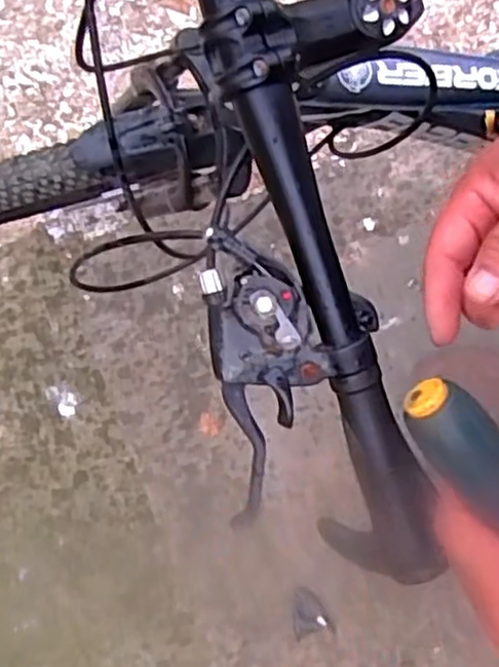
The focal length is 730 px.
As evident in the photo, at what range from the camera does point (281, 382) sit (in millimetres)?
383

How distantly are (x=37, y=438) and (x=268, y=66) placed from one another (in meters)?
0.865

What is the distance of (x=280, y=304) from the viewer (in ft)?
1.210

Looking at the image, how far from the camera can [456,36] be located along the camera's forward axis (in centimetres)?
119.1

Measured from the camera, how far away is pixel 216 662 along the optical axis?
3.338 feet

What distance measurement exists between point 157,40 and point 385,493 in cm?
102.7

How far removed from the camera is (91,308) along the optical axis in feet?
3.685

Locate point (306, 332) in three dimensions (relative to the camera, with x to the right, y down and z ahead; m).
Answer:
(0.029, -0.002, 0.375)

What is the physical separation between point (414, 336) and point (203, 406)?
1.091 feet

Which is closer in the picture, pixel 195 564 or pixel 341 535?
pixel 341 535

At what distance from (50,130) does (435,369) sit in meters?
0.728

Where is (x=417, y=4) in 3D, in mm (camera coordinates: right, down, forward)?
(88, -173, 366)

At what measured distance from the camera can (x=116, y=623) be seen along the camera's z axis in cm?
103.7

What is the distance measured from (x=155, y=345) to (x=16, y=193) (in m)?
0.475

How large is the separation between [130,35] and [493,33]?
61.7 cm

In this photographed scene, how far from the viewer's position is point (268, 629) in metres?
1.036

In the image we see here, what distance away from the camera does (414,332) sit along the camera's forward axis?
1100mm

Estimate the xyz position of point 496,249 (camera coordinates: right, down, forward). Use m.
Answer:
(0.110, -0.038, 0.321)

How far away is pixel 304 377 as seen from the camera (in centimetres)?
38.3
